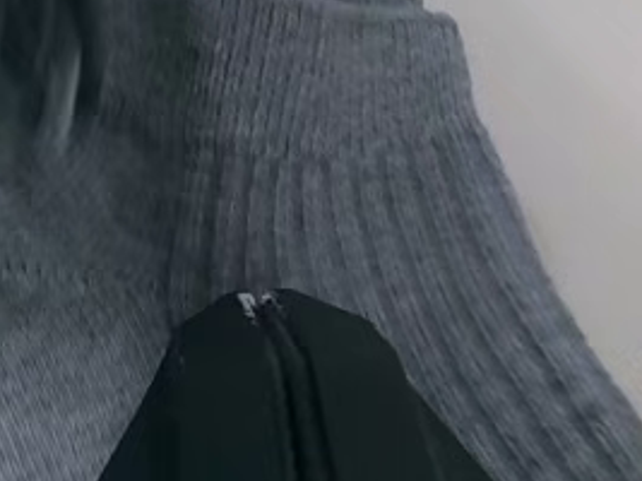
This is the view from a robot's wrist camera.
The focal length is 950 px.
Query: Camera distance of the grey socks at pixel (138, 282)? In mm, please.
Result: 108 millimeters
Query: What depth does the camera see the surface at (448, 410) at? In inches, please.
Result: 4.1 inches
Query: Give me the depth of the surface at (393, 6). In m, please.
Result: 0.138 meters
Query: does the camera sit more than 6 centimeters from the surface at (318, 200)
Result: Yes
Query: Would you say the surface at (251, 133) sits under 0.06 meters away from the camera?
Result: No
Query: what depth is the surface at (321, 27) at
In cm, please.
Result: 12.8 centimeters
